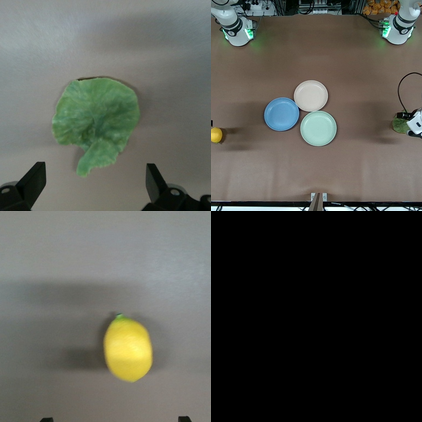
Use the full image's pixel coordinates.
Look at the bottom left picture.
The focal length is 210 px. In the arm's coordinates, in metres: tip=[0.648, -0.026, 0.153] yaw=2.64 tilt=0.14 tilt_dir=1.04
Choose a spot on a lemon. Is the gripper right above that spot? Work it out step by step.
Lemon: pixel (127, 348)
Spot straight below the gripper: (121, 367)
Error right in the image ≈ 0.008 m
Error up in the image ≈ 0.026 m
Image right, in the arm's axes = (cos(yaw), sin(yaw)) = (cos(2.64), sin(2.64)) = (-0.877, 0.481)
Image up, in the arm's axes = (-sin(yaw), cos(yaw)) = (-0.481, -0.877)
Move = error right · image right + error up · image up = 0.008 · (-0.877, 0.481) + 0.026 · (-0.481, -0.877) = (-0.020, -0.019) m
New position = tip + move = (0.648, -0.026) + (-0.020, -0.019) = (0.628, -0.045) m
Distance to move = √((-0.020)² + (-0.019)²) = 0.028 m
Lined up (within 0.02 m)? 0.028 ≥ 0.02, so no
